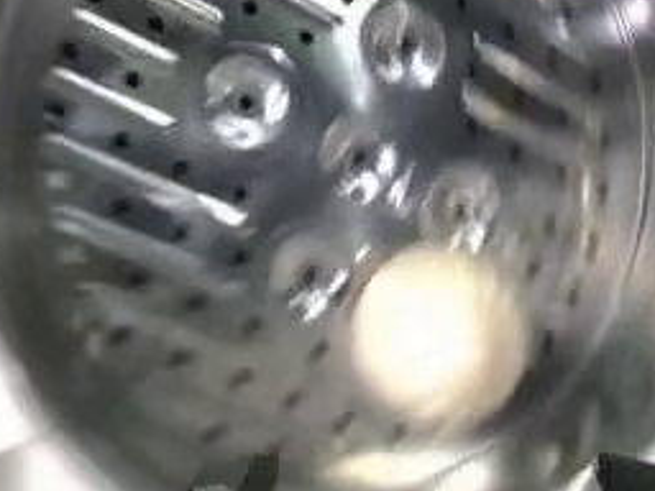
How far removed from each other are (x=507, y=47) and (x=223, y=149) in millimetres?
137

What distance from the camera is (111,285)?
34.1 centimetres

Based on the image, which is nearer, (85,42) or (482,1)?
(85,42)

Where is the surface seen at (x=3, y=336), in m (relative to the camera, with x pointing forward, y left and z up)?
(0.285, 0.106, -0.030)

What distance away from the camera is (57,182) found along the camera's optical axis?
33.3 cm

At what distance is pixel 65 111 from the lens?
334 mm

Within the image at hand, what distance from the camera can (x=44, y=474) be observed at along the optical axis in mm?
468

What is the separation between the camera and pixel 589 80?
0.387 m

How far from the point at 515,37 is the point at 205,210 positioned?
0.161 metres

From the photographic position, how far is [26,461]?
464mm

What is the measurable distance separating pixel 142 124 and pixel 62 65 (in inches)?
1.42

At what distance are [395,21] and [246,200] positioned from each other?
0.102m

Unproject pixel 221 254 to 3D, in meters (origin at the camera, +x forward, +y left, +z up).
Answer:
(0.353, 0.043, -0.004)

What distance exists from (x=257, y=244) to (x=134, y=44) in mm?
93

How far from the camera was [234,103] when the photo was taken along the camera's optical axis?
35.1 cm

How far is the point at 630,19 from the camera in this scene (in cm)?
38.5

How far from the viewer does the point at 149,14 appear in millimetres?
342

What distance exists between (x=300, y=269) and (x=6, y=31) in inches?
5.71

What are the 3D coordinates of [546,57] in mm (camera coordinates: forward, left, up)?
(382, -101, 87)
